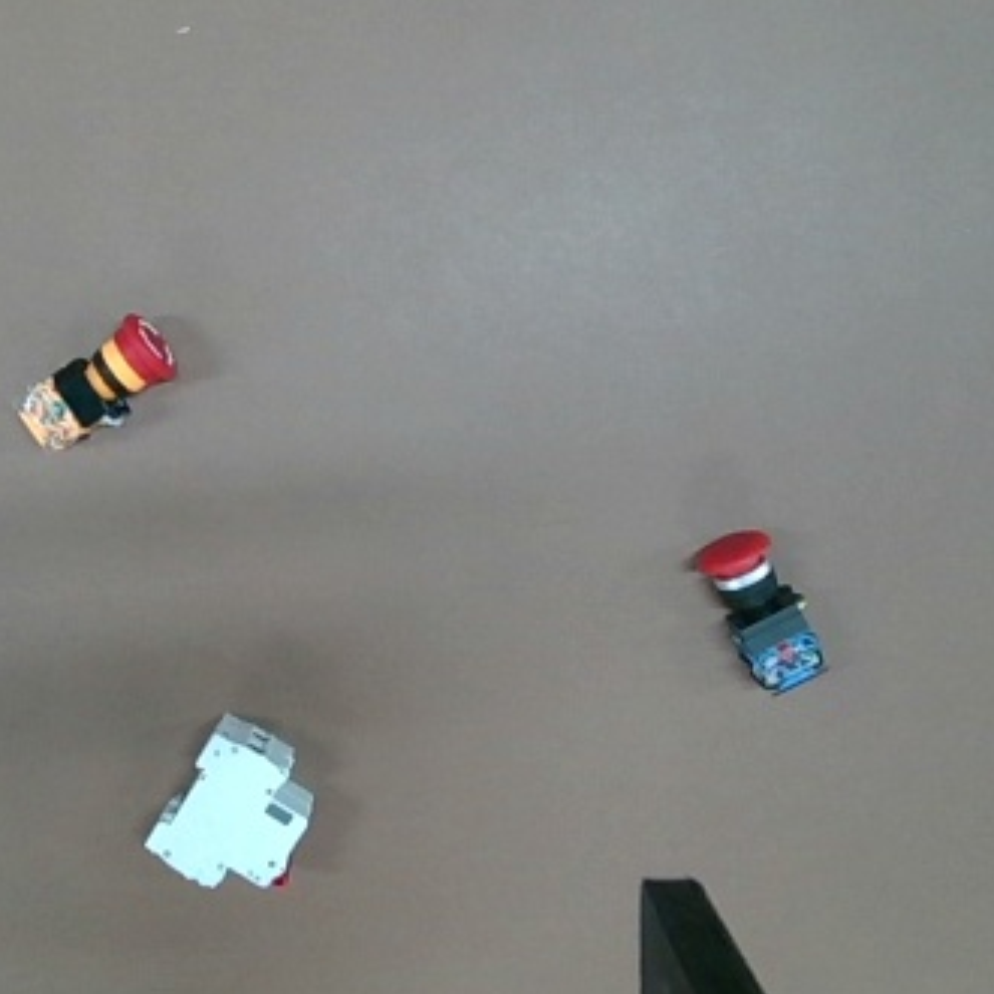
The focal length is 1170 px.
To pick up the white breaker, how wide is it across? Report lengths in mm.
63
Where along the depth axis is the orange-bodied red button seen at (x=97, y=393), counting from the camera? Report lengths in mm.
579
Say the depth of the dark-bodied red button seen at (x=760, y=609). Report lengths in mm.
583
